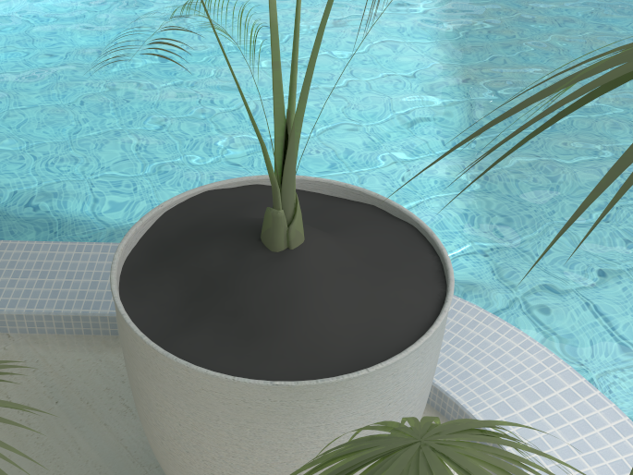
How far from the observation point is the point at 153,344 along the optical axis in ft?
4.55

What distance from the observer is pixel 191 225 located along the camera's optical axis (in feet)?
5.55

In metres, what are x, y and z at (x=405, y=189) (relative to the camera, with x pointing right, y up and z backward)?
(0.38, 0.20, -3.54)

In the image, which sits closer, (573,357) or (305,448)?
(305,448)

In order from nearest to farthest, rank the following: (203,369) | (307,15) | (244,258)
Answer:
(203,369)
(244,258)
(307,15)

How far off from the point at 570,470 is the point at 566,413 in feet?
0.60

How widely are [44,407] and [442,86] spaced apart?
2.96 meters

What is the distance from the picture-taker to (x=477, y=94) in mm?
4342

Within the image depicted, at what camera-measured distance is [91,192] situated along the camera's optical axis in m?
3.43

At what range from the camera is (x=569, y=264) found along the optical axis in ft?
10.3

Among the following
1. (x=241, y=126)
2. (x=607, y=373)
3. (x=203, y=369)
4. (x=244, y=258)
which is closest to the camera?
(x=203, y=369)

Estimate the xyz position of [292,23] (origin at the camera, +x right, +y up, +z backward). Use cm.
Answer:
(-15, 131, -508)

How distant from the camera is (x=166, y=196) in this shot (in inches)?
135

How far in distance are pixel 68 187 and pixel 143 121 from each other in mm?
653

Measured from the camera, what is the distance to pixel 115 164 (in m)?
3.63

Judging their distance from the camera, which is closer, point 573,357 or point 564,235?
point 573,357

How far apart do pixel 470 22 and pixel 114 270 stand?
13.5 ft

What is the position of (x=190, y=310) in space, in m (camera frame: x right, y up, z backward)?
(-0.23, -0.13, -1.48)

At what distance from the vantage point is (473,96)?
4321mm

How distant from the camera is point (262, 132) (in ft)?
12.9

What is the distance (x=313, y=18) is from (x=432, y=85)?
1133 mm

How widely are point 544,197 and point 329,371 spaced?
7.81ft

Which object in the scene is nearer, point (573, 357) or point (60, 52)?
point (573, 357)
